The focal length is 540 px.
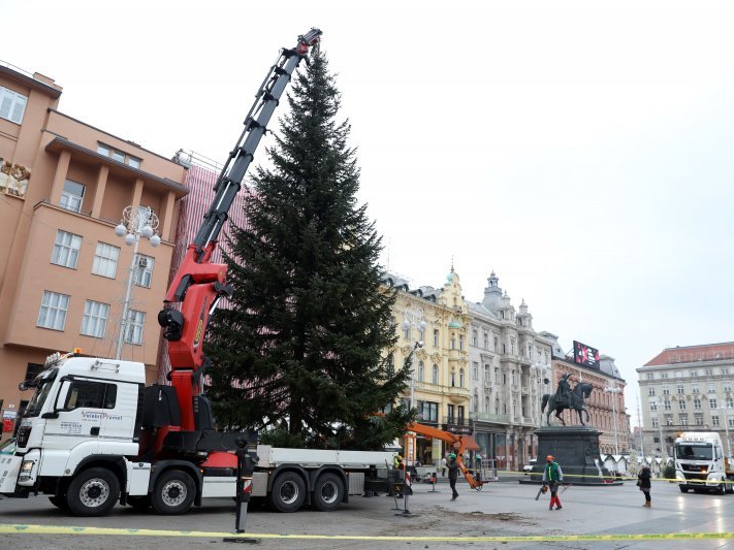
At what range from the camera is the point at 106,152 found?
106ft

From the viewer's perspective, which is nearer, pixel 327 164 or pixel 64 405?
pixel 64 405

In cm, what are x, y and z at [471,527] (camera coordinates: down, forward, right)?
(605, 1278, 250)

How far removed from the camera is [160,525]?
10617 millimetres

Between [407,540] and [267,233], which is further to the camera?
[267,233]

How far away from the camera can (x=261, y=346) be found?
17.5 meters

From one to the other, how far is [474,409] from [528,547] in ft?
167

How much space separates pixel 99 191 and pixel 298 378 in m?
21.3

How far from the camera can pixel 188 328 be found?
45.6 ft

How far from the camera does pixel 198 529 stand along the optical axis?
34.5 feet

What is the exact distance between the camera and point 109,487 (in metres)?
11.7

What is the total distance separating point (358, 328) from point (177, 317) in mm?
5877

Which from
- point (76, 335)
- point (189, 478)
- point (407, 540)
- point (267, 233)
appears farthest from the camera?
point (76, 335)

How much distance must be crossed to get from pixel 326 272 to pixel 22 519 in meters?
10.4

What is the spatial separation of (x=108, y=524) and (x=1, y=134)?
2584 centimetres

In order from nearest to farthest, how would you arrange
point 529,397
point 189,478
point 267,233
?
point 189,478
point 267,233
point 529,397

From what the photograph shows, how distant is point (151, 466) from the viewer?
40.3ft

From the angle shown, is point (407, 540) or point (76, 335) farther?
point (76, 335)

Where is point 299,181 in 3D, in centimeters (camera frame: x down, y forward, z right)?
(-348, 1990, -248)

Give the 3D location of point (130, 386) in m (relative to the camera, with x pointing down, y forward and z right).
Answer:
(2.63, 12.78, -5.58)

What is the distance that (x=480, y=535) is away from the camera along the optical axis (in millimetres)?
11655

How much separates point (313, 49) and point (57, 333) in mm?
19452

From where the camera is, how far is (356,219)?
19.2m
